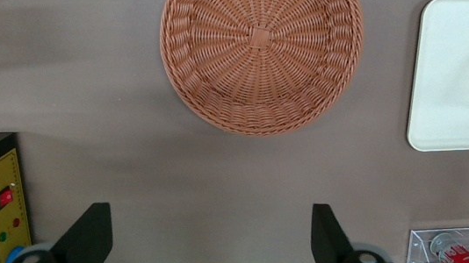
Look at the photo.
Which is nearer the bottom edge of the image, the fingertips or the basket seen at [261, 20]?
The fingertips.

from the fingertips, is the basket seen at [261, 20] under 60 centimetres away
Yes.

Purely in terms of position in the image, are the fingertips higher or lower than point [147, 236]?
Higher.

